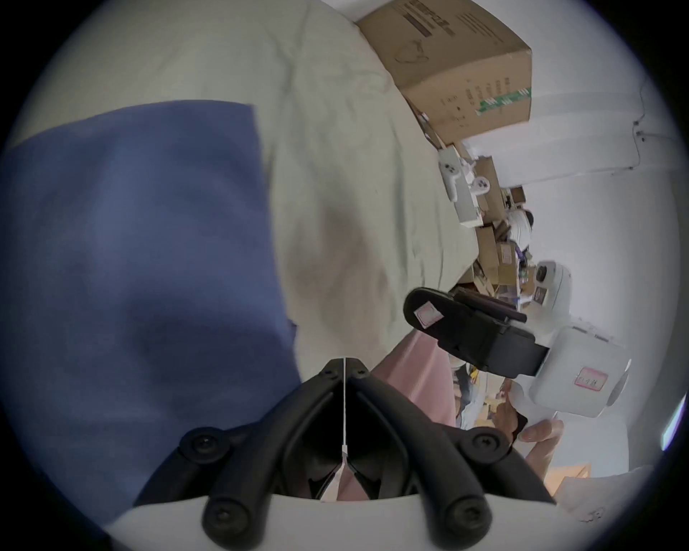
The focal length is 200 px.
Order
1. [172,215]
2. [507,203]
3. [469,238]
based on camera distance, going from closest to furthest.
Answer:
[172,215] → [469,238] → [507,203]

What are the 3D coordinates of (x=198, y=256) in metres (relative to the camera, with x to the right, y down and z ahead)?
(-0.073, -0.010, 0.085)

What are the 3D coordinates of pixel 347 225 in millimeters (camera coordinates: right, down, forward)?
(2, -45, 178)

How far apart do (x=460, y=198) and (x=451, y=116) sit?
1.271 feet

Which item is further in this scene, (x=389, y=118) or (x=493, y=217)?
(x=493, y=217)

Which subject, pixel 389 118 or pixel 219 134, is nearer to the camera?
pixel 219 134

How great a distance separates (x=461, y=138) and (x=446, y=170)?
1.647 feet

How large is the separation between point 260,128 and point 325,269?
4.86 inches

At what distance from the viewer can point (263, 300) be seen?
0.369 ft

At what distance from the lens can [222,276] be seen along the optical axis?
0.094 metres

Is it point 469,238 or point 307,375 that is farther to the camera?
point 469,238

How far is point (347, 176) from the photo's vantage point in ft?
0.619

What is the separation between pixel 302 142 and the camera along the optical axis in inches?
5.90

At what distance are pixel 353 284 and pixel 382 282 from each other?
0.044m

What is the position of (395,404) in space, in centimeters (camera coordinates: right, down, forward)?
(1.9, 4.7, 6.4)

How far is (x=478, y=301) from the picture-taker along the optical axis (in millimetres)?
130

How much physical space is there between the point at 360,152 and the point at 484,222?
145.2cm

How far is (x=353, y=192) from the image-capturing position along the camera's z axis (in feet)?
0.629

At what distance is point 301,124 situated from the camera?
5.93 inches

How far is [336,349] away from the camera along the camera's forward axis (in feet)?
0.502

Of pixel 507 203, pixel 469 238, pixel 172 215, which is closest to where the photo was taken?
pixel 172 215

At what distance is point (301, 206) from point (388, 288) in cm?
12.4

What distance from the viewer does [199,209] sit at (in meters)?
0.085
